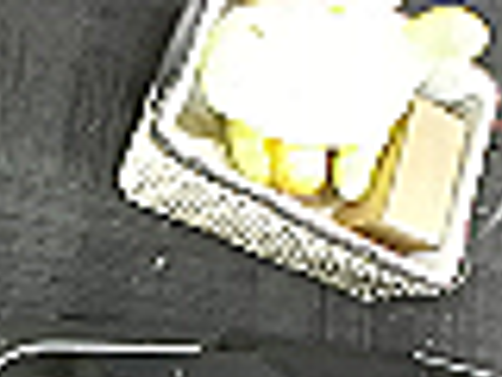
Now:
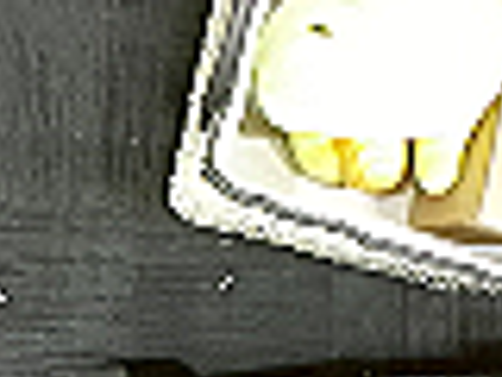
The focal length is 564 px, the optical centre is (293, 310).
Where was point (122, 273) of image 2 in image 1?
[67, 238]
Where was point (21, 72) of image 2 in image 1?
[3, 54]
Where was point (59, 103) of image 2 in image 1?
[32, 85]
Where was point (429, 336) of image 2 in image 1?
[344, 337]
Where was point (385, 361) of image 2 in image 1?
hidden
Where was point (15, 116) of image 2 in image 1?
out of view
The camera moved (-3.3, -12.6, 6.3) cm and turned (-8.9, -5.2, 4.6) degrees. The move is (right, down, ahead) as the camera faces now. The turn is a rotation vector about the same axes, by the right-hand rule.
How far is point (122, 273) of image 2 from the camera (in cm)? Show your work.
Match in image 1: (67, 238)
Lens distortion: small
Corrected for the turn = (67, 238) rotated by (8.9, 5.2, -4.6) degrees = (110, 167)
Shift in y = 167 - 273 = -106 px
Pixels from centre = 167 - 310 = -143 px
Depth = (focal length · move down - pixels from centre · move ahead) / shift = (564 · (-12.6) - (-143) · 6.3) / (-106) = (-7106.4 - (-900.9)) / (-106) = -6205.5 / (-106) = 58.5 cm
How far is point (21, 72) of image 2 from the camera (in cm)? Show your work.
Match in image 1: (3, 54)
Lens distortion: small
Corrected for the turn = (3, 54) rotated by (8.9, 5.2, -4.6) degrees = (21, -22)
Shift in y = -22 - 72 = -94 px
Pixels from centre = -22 - 310 = -332 px
Depth = (focal length · move down - pixels from centre · move ahead) / shift = (564 · (-12.6) - (-332) · 6.3) / (-94) = (-7106.4 - (-2091.6)) / (-94) = -5014.8 / (-94) = 53.3 cm
